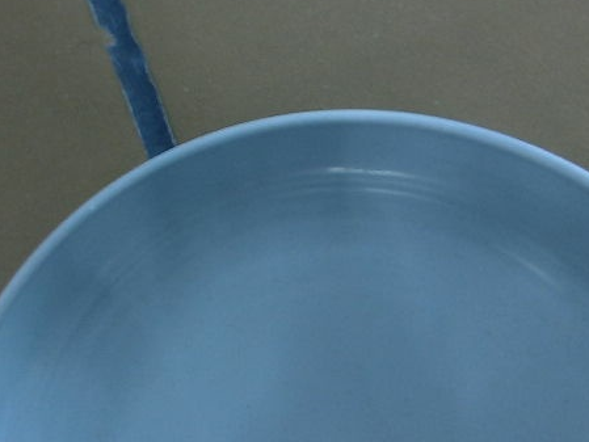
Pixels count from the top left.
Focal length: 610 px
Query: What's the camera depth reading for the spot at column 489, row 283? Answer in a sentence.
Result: The camera is separated from the spot at column 489, row 283 by 156 mm.
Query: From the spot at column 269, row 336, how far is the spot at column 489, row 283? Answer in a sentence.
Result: The segment joining the spot at column 269, row 336 and the spot at column 489, row 283 has a length of 58 mm.
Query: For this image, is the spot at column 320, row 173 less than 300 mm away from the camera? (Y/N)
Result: Y
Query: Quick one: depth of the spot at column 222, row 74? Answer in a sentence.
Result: The spot at column 222, row 74 is at a depth of 173 mm.
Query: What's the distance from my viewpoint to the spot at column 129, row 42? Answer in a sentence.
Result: From the look of it, the spot at column 129, row 42 is 177 mm from the camera.
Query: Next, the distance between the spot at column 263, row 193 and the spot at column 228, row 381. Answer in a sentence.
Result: Between the spot at column 263, row 193 and the spot at column 228, row 381, the distance is 50 mm.
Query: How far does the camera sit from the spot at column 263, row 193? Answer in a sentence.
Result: From where the picture was taken, the spot at column 263, row 193 is about 157 mm away.
